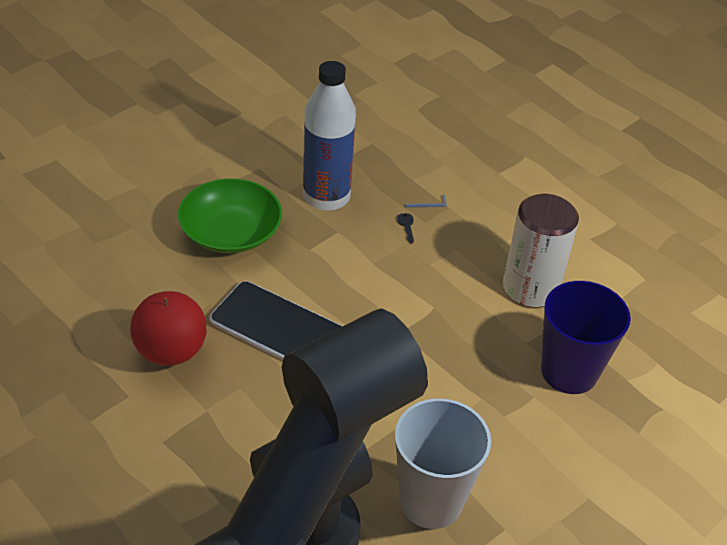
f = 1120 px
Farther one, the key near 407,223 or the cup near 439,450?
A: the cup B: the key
B
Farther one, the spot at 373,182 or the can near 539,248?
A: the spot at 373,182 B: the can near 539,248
A
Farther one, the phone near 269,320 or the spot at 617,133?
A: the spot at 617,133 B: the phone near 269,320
A
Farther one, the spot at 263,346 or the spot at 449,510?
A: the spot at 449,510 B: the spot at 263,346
B
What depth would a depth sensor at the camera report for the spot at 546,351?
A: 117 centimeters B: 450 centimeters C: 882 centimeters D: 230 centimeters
A
